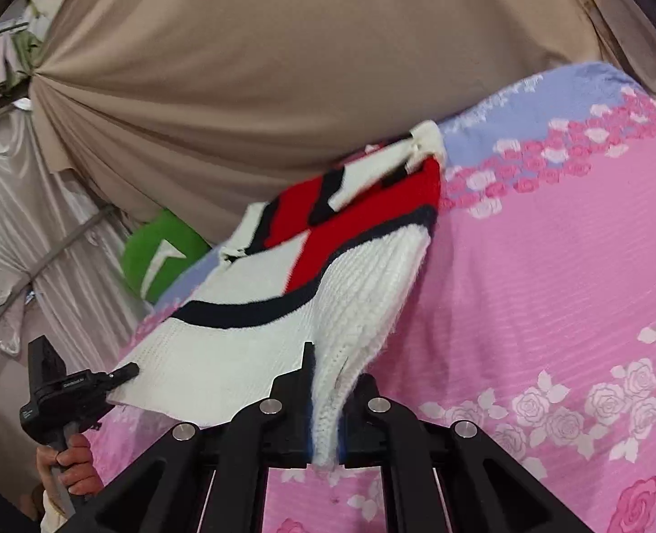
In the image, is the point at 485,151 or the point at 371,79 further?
the point at 371,79

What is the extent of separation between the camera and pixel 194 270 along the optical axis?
732 millimetres

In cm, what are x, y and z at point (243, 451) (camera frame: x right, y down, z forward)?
(-2.2, 4.7, 5.8)

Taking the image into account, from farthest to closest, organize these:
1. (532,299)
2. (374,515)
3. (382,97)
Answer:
(382,97), (532,299), (374,515)

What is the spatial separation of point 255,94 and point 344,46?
8.15 inches

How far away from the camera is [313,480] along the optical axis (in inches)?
5.84

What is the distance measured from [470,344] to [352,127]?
0.499 metres

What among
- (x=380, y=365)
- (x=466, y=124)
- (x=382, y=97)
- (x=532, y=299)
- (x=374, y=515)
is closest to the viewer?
(x=374, y=515)

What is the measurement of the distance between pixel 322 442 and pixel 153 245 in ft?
3.185

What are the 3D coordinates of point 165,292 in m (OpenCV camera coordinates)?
(-0.554, 0.084, 0.835)

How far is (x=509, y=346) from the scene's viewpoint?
145mm

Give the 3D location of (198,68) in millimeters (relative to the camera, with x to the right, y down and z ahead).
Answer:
(-274, -433, 444)

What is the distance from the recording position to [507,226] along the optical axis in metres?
0.216

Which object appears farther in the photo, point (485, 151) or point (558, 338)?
point (485, 151)

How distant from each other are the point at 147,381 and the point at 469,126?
584 millimetres

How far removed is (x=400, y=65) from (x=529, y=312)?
48.3 cm

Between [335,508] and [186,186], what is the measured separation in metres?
0.827

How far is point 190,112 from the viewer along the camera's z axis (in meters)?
0.526

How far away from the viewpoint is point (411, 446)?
2.33 inches

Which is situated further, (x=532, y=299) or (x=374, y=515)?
(x=532, y=299)

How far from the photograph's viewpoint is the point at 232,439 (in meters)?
0.062

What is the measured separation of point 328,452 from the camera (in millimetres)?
72

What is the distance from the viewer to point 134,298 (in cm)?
87.0
